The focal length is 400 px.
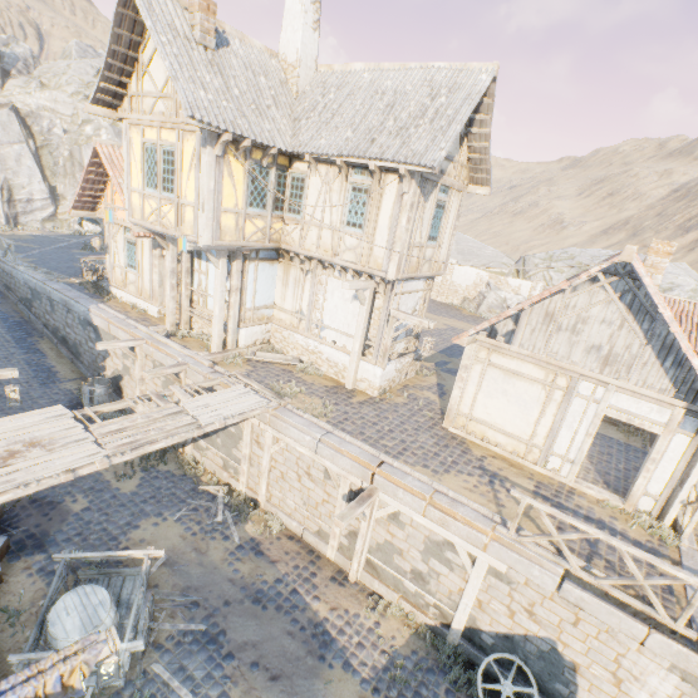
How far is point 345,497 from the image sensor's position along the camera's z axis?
10.2 metres

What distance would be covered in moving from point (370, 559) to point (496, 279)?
23.6m

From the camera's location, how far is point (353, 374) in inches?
532

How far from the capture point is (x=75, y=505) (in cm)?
1134

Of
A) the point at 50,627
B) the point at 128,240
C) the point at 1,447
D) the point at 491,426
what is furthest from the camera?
the point at 128,240

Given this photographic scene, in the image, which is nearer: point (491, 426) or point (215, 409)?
point (215, 409)

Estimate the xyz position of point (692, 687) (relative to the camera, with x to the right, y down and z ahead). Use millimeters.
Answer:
(5873, 5787, 6549)

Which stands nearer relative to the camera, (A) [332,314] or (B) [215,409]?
(B) [215,409]

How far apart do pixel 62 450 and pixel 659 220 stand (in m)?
80.7

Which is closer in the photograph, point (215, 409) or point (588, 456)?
point (215, 409)

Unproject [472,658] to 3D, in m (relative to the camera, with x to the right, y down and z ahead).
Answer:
(2.83, 7.07, 8.88)

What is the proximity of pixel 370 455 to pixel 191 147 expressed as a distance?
956 centimetres

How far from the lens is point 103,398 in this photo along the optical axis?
50.9 ft

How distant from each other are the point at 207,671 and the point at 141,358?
398 inches

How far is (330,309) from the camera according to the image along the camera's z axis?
14172 mm

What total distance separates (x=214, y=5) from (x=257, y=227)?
5668mm

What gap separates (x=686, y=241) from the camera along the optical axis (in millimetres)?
53101

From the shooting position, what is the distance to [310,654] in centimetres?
855

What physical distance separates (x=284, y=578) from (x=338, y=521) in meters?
3.22

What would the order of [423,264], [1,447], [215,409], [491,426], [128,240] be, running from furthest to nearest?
[128,240] > [423,264] > [491,426] > [215,409] > [1,447]

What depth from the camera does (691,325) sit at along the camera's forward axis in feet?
53.1

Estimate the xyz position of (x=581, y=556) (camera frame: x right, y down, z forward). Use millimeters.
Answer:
(4829, 4310, 8076)

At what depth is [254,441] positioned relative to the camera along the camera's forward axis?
12.1 m
